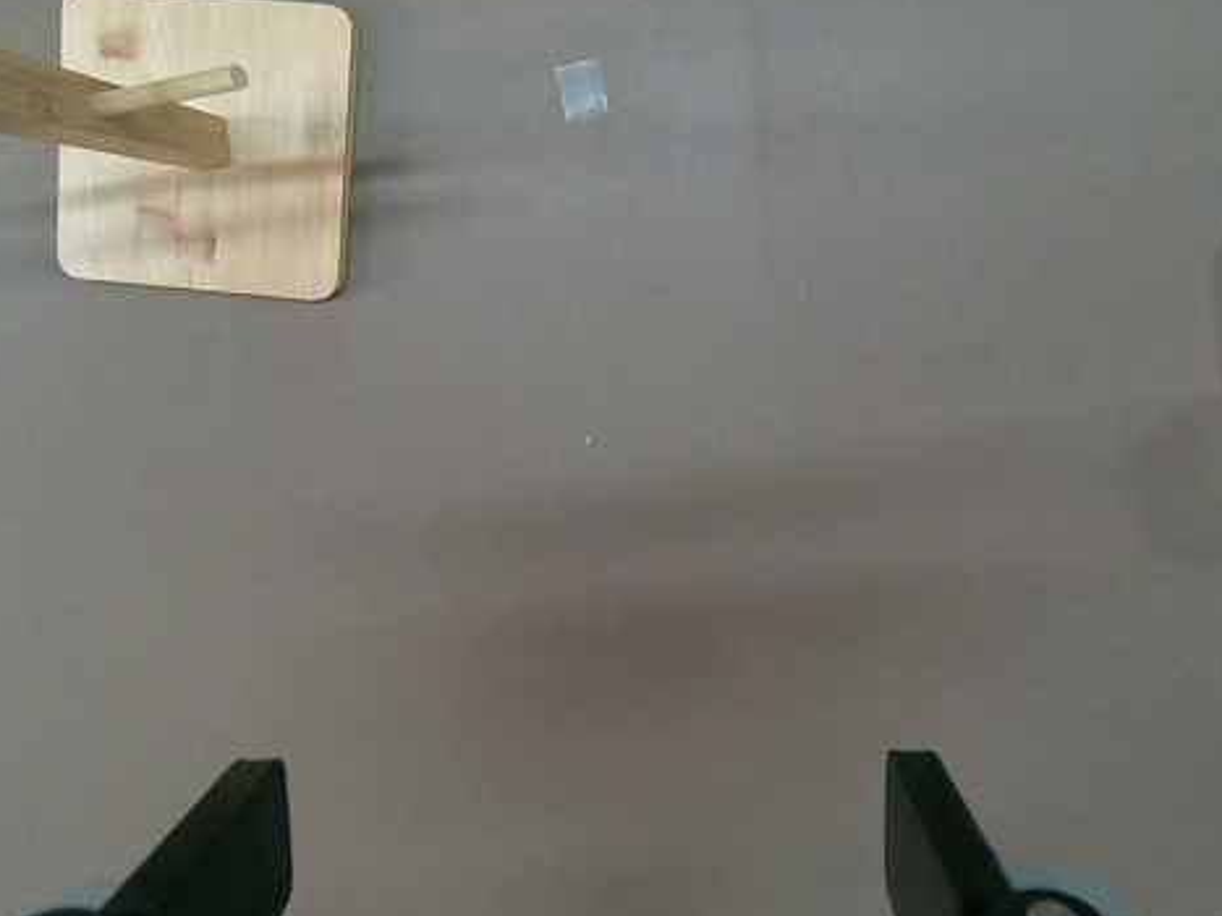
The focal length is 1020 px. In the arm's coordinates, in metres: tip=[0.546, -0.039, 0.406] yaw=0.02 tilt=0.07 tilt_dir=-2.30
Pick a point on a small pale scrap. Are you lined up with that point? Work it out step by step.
Small pale scrap: pixel (582, 90)
Going straight down, the gripper lands at: (674, 404)
Error right in the picture ~ -0.047 m
Error up in the picture ~ 0.173 m
Picture right, in the arm's axes = (cos(yaw), sin(yaw)) = (cos(0.02), sin(0.02)) = (1.000, 0.020)
Picture up, in the arm's axes = (-sin(yaw), cos(yaw)) = (-0.020, 1.000)
Move = error right * picture right + error up * picture up = -0.047 * (1.000, 0.020) + 0.173 * (-0.020, 1.000) = (-0.050, 0.172) m
Target = tip + move = (0.546, -0.039) + (-0.050, 0.172) = (0.496, 0.133) m
Distance to move = sqrt((-0.050)**2 + 0.172**2) = 0.179 m
Lined up (within 0.02 m)? 0.179 >= 0.02, so no
